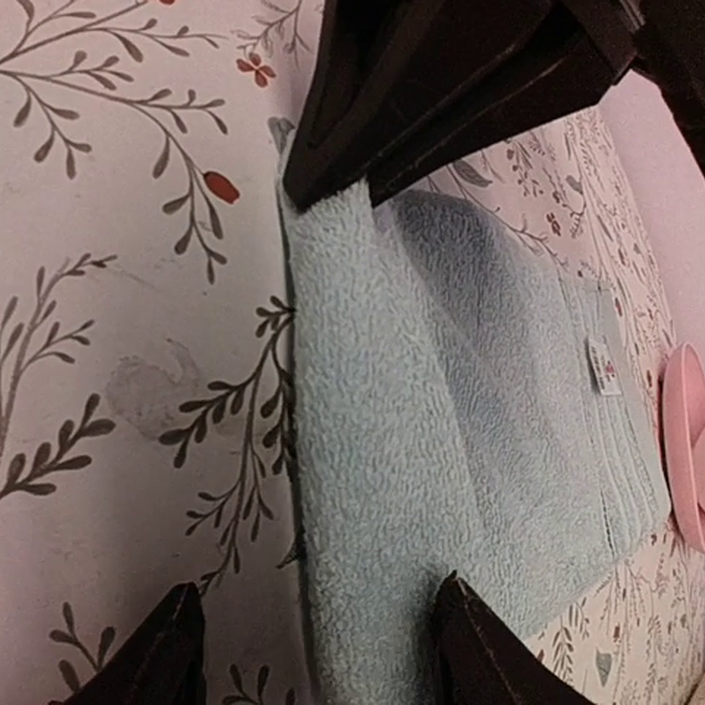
### If the pink plate at (680, 395) were picked up and set down at the pale blue towel at (483, 414), which way would it have moved across the image: left or right?
left

### In camera depth, does carrying the pale blue towel at (483, 414) to the pink plate at (680, 395) take it farther from the lens or closer to the lens?
farther

